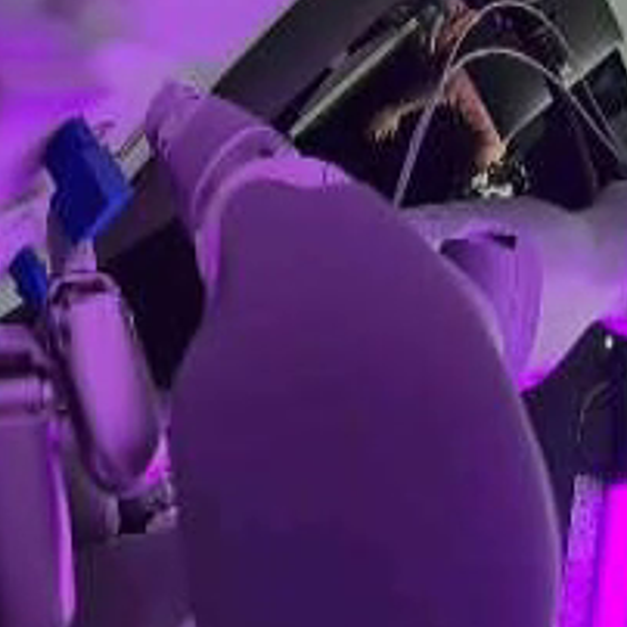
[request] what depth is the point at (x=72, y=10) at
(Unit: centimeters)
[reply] The point at (x=72, y=10) sits about 7.4 centimetres away.
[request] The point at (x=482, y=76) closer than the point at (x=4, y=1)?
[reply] no
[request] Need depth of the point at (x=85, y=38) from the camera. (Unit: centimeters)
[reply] 8.6 centimetres, roughly.
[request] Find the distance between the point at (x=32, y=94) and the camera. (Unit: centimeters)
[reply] Close to 7.9 centimetres.
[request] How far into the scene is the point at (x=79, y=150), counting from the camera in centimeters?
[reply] 10.3 centimetres from the camera.
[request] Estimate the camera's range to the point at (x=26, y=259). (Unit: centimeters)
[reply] Approximately 18.2 centimetres.
